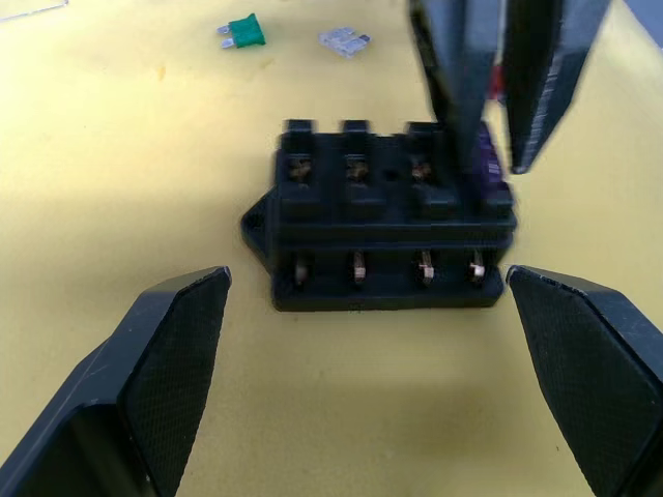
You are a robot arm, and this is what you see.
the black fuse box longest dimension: 7.9 cm.
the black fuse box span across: 4.9 cm.
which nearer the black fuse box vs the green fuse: The black fuse box.
